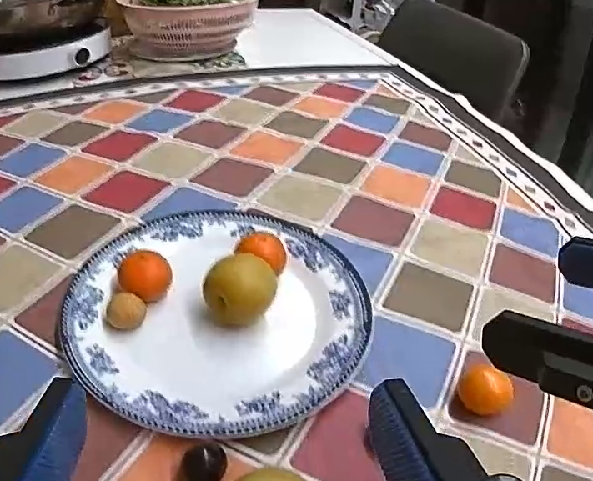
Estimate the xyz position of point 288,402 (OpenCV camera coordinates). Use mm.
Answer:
(-4, 95, 293)

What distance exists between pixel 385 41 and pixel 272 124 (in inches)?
20.12

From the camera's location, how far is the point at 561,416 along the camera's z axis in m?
0.31

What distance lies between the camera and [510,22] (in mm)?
2011

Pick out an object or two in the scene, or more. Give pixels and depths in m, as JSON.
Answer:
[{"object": "plate", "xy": [343, 348], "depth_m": 0.332}]

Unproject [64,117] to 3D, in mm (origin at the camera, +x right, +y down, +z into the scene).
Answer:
(-304, -166, 619)

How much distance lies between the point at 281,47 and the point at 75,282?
70.5cm

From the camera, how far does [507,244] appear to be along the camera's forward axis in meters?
0.47

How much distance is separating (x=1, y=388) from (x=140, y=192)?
247 mm

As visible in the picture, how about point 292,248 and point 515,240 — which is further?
point 515,240

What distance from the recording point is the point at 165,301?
0.36m

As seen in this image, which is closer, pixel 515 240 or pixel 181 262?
pixel 181 262

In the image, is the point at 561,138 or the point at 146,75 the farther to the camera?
the point at 561,138

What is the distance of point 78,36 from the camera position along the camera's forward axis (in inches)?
28.48

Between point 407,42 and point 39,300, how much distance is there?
85.5cm

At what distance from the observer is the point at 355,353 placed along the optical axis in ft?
1.07

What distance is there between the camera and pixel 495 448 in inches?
11.34

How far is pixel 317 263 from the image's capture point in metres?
0.40
